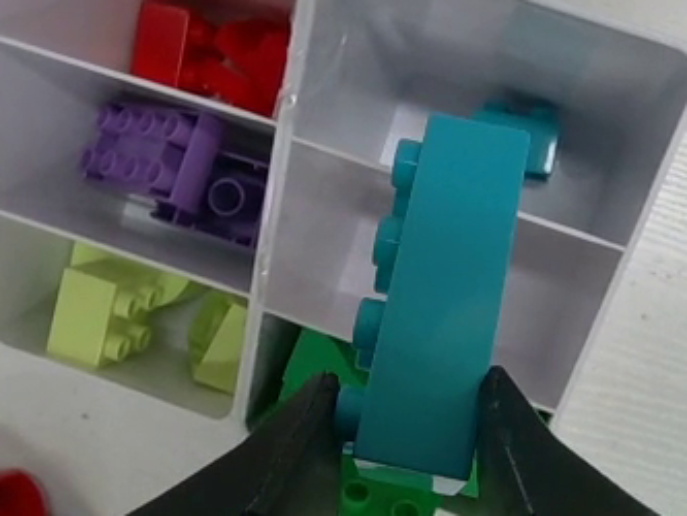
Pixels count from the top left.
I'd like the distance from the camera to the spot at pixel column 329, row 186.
27.3 cm.
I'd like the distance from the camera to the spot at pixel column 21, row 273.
29.6 cm.
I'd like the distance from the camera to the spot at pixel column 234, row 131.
28.4 cm.
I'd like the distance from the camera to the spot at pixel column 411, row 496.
24.4 cm.
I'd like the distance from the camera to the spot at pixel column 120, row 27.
30.9 cm.
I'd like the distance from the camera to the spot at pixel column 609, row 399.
31.2 cm.
